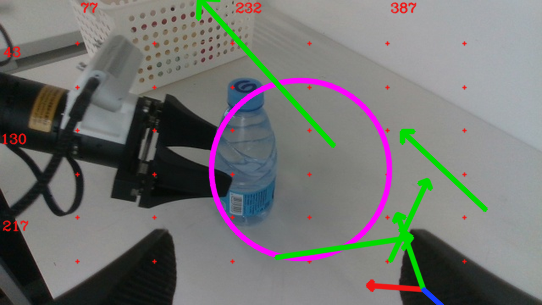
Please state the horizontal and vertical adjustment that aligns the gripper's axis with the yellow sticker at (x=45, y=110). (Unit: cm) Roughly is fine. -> The offset is 17 cm left and 0 cm up.
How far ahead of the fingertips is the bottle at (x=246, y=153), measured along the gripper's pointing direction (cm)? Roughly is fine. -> I'd say 22 cm.
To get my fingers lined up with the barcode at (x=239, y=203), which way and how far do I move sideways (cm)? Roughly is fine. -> 4 cm left, approximately.
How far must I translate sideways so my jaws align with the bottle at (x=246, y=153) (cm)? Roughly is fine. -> Roughly 3 cm left for the bottle at (x=246, y=153).
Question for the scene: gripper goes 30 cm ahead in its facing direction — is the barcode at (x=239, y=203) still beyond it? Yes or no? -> No
